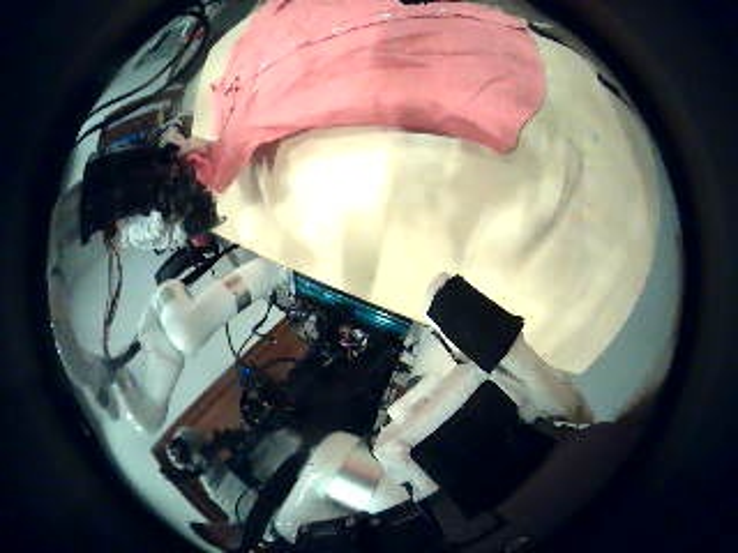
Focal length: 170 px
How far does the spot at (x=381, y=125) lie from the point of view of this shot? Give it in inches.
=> 6.3 inches
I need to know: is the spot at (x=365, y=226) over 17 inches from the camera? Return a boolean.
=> False
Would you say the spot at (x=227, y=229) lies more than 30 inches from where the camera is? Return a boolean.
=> False
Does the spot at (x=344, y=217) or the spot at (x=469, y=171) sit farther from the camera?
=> The spot at (x=344, y=217)
